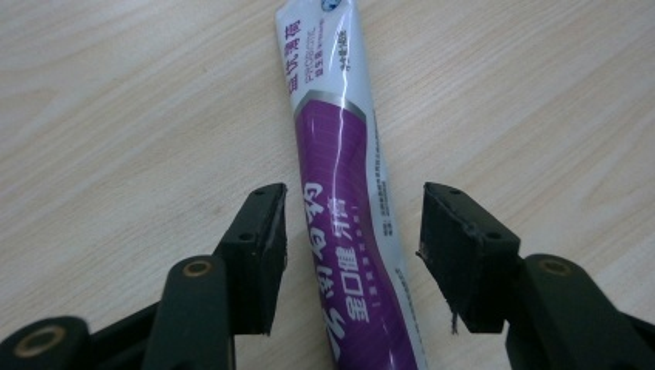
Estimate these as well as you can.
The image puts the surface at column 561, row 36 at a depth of 6.1 inches.
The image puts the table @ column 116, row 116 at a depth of 5.7 inches.
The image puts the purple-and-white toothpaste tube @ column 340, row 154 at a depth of 4.3 inches.
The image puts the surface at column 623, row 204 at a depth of 5.4 inches.
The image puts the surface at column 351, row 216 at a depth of 4.1 inches.
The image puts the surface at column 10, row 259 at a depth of 5.1 inches.
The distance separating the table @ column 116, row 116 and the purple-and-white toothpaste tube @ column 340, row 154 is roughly 4.1 inches.
